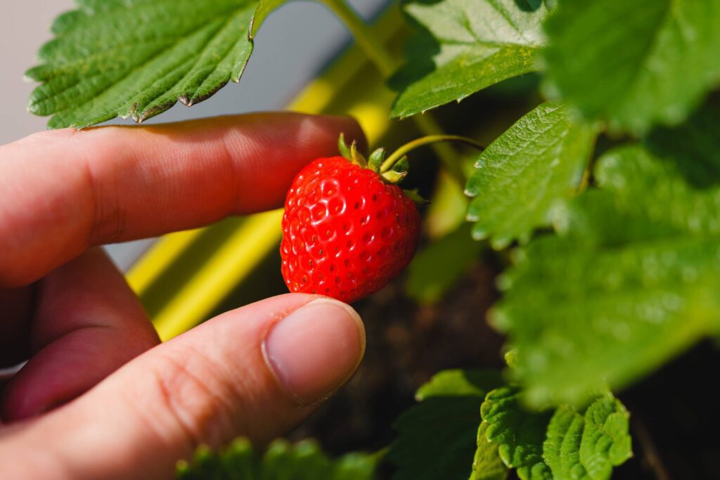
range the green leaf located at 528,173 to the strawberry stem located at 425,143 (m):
0.027
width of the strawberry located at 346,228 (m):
0.024
